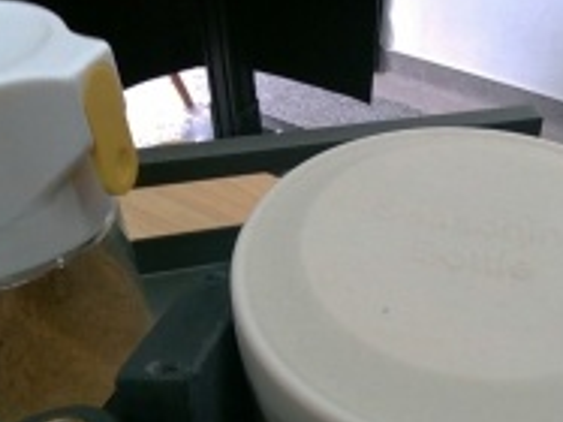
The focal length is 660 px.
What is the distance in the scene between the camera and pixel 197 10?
162.8cm

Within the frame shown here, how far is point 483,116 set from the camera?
10.93 inches

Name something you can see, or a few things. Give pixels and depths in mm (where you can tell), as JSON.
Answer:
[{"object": "jar", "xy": [477, 357]}, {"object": "cream lid", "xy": [477, 302]}, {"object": "spice shaker", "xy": [1, 188], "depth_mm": 156}]

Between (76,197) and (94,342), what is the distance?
0.052 metres

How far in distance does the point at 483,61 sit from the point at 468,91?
100 millimetres

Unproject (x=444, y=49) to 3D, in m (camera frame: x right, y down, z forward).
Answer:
(0.490, -0.483, 1.953)

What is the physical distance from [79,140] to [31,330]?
0.058m

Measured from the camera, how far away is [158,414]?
0.069m

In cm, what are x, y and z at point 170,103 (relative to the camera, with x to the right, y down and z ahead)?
(-31.3, -30.9, 203.8)

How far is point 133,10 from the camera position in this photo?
59.29 inches

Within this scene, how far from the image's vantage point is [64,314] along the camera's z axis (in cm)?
18.6

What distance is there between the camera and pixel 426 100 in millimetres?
1946

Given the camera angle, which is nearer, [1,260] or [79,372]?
[1,260]

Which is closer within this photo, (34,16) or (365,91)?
(34,16)

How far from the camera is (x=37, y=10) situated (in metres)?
0.176

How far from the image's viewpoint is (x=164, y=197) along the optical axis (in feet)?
1.740

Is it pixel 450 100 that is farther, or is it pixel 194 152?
pixel 450 100

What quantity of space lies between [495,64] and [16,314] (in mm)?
1892
